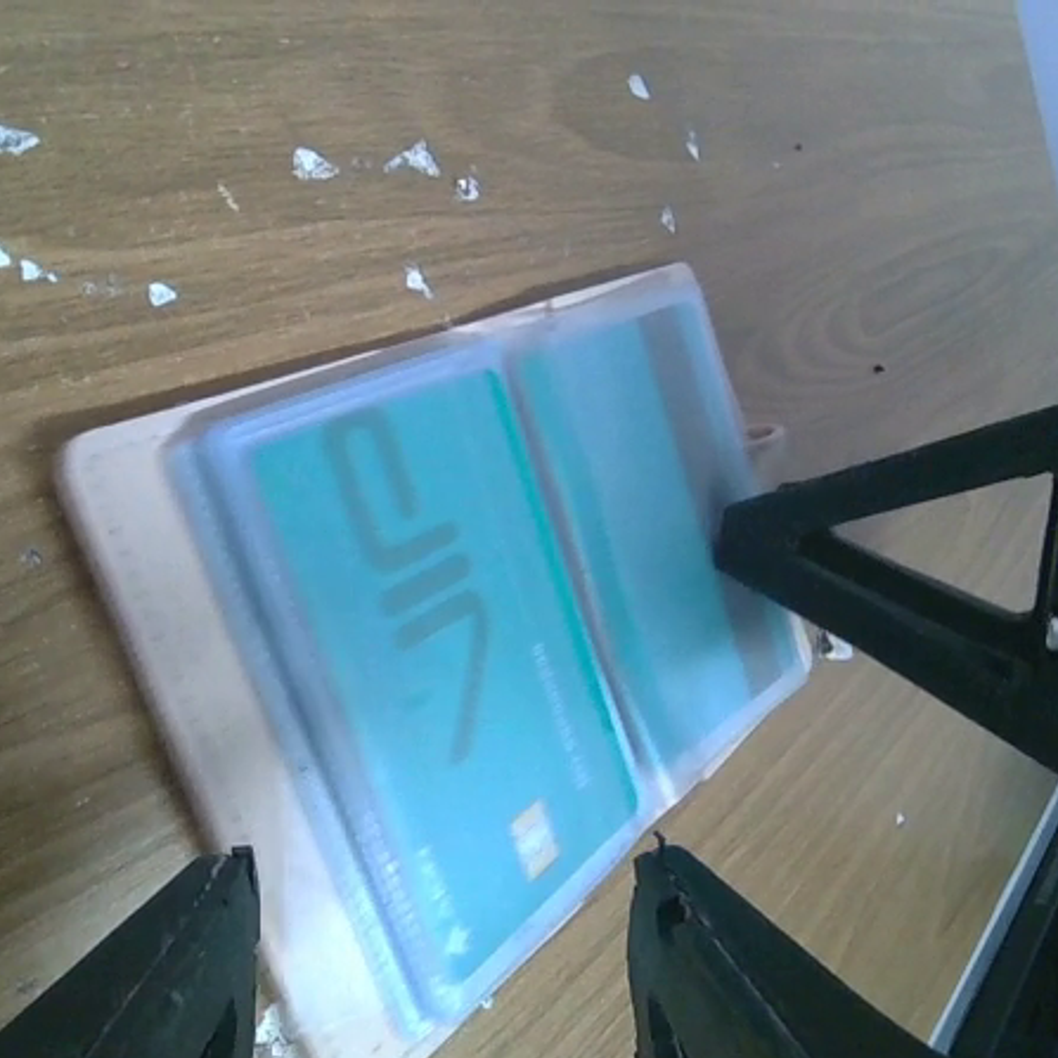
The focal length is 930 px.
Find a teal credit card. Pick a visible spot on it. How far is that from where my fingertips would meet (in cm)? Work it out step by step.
Where the fingertips would meet: at (444, 911), depth ≈ 9.5 cm
Teal credit card: at (401, 566), depth ≈ 14.5 cm
Ahead = object depth − fingertip depth = 14.5 − 9.5 = 5.0 cm
Right of the fingertips ≈ -0.6 cm
Down from the fingertips ≈ -3.6 cm
Total distance = √(ahead² + right² + down²) = √(5.0² + (-0.6)² + (-3.6)²) = 6.2 cm
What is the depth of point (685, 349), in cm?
20.7
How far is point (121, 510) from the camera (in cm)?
12.1
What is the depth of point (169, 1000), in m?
0.072
